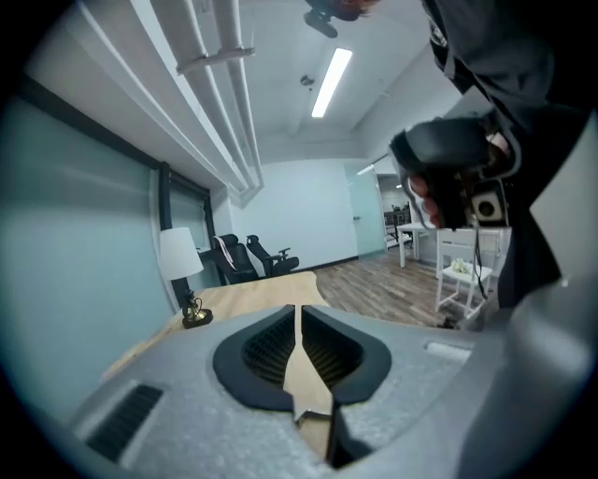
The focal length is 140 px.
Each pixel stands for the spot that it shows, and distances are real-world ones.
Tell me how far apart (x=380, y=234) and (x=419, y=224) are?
1.339m

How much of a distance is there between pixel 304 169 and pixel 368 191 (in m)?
1.673

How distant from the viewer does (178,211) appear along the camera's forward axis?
115.2cm

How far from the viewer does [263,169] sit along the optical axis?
9.240ft

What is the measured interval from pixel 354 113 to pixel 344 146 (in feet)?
2.733

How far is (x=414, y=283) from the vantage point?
63.58 inches

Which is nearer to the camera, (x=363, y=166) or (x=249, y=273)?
(x=249, y=273)

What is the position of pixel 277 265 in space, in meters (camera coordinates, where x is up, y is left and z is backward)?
(-0.469, 0.345, -2.267)

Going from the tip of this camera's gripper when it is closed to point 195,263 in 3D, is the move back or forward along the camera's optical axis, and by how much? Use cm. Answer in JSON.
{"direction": "forward", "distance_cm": 34.2}

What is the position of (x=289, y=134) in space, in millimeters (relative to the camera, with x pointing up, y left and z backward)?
(2415, 231, -2886)

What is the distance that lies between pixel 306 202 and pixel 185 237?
8.855 feet

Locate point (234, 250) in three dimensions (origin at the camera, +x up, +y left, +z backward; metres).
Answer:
(-0.178, 0.839, -1.746)

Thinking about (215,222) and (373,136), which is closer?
(215,222)

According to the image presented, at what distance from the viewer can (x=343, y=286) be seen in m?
2.078

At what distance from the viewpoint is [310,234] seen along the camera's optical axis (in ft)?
9.795

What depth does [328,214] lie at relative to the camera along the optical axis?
120.05 inches

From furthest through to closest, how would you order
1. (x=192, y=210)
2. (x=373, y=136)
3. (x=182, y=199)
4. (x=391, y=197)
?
(x=391, y=197) > (x=373, y=136) > (x=192, y=210) > (x=182, y=199)

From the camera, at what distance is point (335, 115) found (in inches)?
100.69

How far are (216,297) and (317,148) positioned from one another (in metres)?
3.470

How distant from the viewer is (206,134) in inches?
37.65

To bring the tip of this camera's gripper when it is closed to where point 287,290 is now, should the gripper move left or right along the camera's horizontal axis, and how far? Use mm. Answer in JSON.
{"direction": "left", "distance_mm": 69}

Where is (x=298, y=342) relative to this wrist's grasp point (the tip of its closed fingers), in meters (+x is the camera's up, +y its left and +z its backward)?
(-0.242, 0.009, -0.227)

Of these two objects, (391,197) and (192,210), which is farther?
(391,197)

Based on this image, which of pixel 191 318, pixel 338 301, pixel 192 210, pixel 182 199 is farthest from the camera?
pixel 338 301

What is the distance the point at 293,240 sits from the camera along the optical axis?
115.20 inches

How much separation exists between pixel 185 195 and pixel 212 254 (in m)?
0.748

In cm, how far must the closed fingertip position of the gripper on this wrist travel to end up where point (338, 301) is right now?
184.8
